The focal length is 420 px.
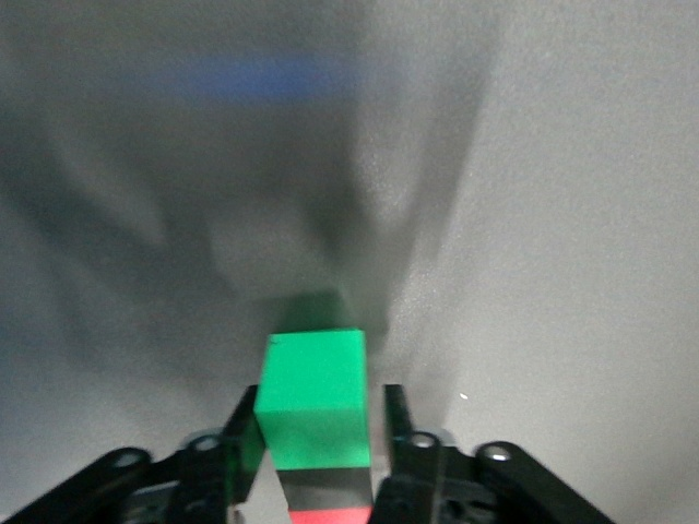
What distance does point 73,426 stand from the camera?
189 mm

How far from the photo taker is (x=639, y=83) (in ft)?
0.368

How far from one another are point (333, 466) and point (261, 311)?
0.058 m

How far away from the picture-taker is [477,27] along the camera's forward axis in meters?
0.103

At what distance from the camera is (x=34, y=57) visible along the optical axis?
102 mm

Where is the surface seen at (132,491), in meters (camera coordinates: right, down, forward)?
(-0.054, 0.055, 0.103)

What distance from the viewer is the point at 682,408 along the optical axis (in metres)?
0.201

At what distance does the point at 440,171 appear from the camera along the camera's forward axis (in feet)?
0.409

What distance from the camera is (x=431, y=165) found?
12.3 centimetres

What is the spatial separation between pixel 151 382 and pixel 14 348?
0.050 m

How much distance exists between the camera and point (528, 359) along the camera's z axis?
17.5 centimetres

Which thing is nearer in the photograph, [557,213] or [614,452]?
[557,213]

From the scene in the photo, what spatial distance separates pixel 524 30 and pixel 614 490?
0.264m

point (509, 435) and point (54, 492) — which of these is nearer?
point (54, 492)

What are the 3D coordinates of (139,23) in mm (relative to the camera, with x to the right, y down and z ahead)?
(-51, -58, 99)

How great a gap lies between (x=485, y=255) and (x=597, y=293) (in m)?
0.049

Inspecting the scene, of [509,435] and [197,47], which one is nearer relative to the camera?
[197,47]

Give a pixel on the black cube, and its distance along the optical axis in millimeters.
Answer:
(328, 488), 144 millimeters

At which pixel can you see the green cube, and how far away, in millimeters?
(315,399), 130 millimeters
